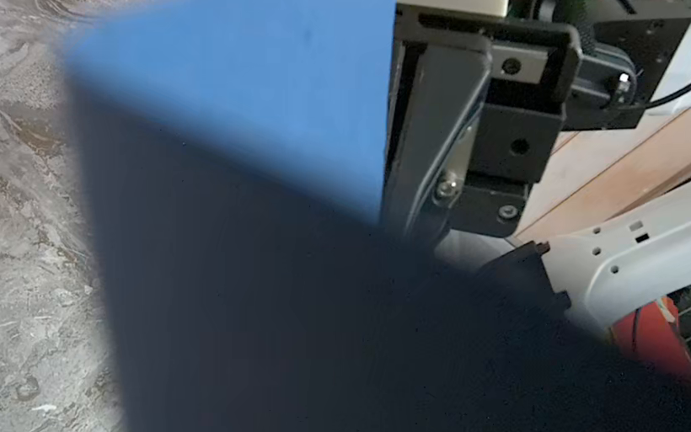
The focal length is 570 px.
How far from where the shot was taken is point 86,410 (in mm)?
306

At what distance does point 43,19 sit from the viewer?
0.461 metres

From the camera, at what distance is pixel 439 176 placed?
0.480 feet

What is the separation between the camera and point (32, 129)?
393 millimetres

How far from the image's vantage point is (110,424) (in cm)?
31.0

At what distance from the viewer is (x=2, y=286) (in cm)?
31.5

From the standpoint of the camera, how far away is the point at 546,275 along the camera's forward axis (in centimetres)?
45.2

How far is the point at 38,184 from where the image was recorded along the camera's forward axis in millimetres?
369

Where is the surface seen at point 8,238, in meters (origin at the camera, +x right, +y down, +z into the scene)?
(-0.211, 0.013, 0.334)

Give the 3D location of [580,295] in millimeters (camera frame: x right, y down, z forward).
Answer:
(170, 56, 435)

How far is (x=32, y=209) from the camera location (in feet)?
1.167
